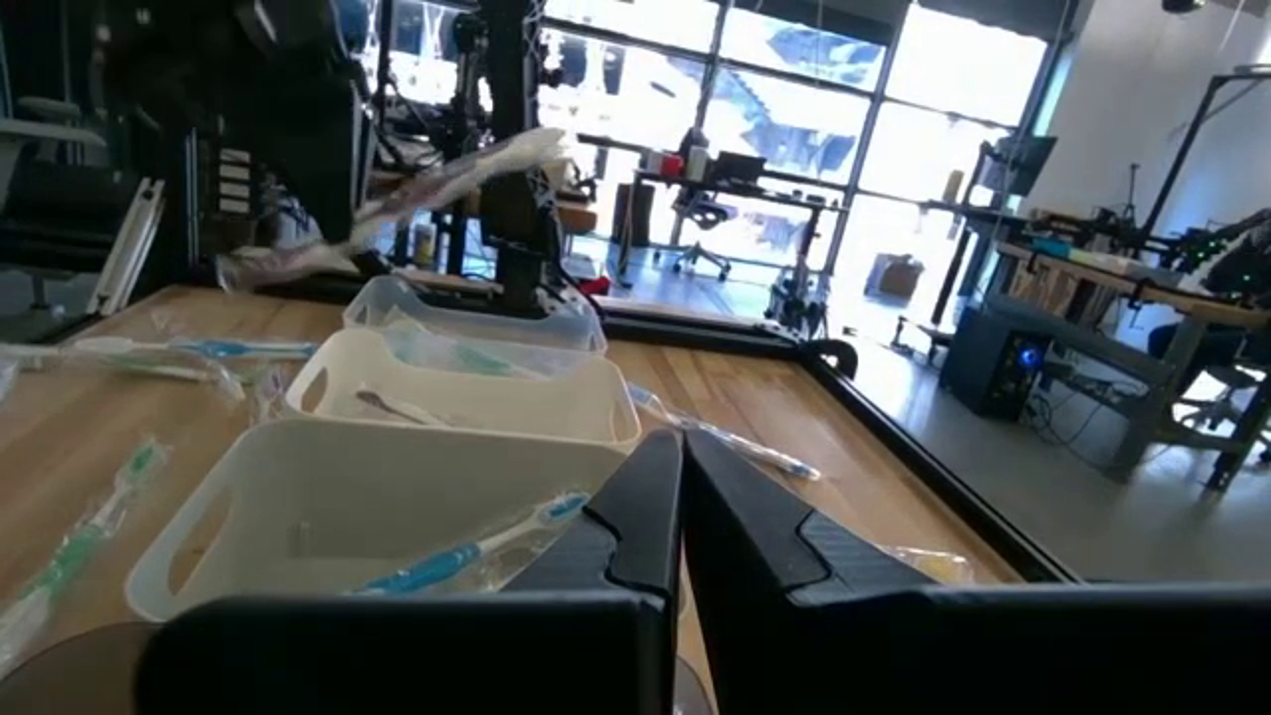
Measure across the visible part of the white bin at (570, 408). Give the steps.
Actual span: about 20.4 cm
Edges: (303, 370), (633, 404)
Span in the image = sqrt((633 - 303)^2 + (404 - 370)^2) = 332 px
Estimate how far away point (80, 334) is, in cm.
53.1
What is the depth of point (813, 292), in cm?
384.0
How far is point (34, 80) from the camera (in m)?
2.225
